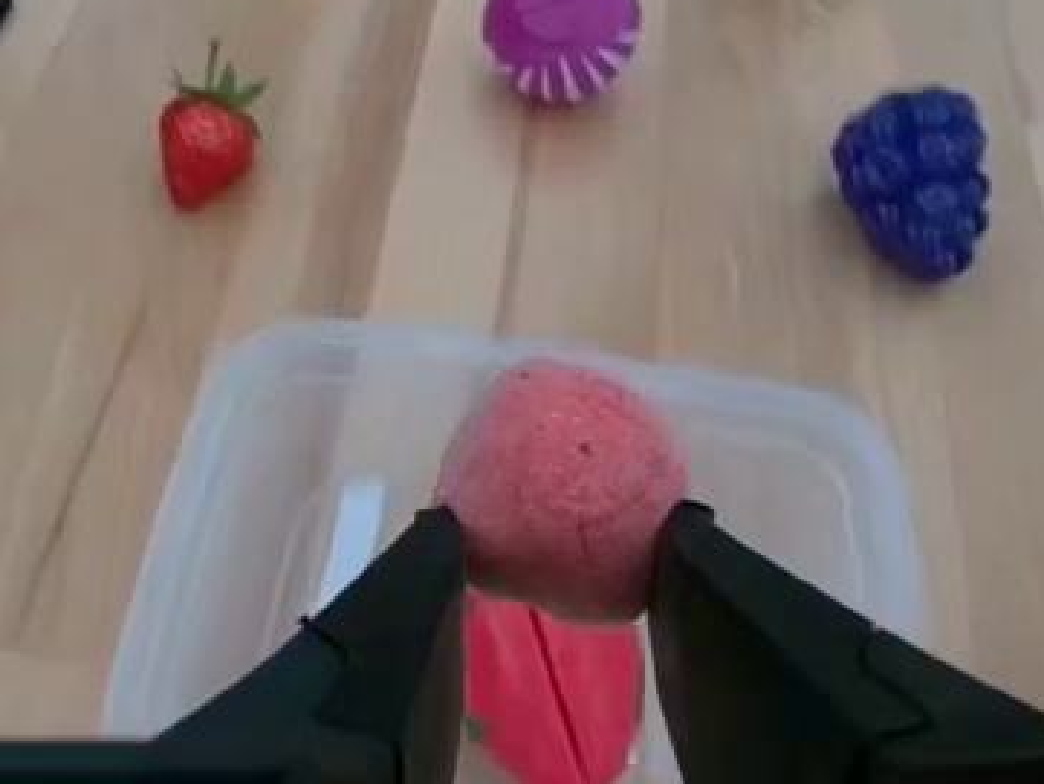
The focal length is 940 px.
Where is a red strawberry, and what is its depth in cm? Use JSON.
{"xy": [206, 125], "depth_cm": 30.6}
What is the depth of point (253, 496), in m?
0.27
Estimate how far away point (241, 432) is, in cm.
22.8
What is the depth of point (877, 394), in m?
0.30
